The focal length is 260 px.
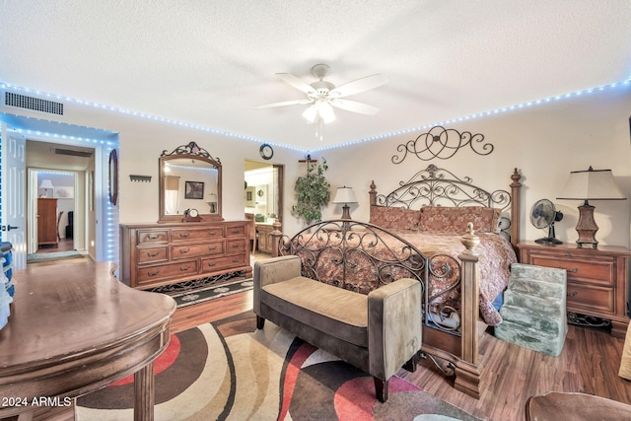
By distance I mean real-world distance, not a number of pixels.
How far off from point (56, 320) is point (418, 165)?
4427 millimetres

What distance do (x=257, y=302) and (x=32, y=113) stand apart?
3352 mm

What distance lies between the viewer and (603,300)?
2.52 m

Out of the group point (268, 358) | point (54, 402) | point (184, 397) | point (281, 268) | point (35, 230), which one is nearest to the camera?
point (54, 402)

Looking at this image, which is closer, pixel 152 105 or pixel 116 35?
pixel 116 35

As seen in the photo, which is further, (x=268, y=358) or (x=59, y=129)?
(x=59, y=129)

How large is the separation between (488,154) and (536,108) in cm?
70

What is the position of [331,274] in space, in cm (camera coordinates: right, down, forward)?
(16, 63, 258)

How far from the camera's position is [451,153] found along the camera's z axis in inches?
156

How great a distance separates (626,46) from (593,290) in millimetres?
2145

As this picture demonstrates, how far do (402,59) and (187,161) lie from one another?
3.47m

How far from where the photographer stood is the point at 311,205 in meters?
5.68

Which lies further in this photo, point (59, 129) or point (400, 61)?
point (59, 129)

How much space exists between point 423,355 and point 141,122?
4456 mm

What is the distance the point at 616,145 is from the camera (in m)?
2.79

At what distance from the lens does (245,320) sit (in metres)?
2.79

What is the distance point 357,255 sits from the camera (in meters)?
2.43

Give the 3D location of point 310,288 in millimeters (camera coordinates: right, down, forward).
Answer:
(-49, 699, 2355)

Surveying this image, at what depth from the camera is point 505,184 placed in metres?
3.48

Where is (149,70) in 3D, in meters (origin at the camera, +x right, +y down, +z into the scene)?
(-1.57, -1.32, 2.48)

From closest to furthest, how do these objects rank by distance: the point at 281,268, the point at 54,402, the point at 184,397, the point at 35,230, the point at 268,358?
the point at 54,402, the point at 184,397, the point at 268,358, the point at 281,268, the point at 35,230

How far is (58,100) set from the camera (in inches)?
123

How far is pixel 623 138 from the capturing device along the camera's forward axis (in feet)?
9.08
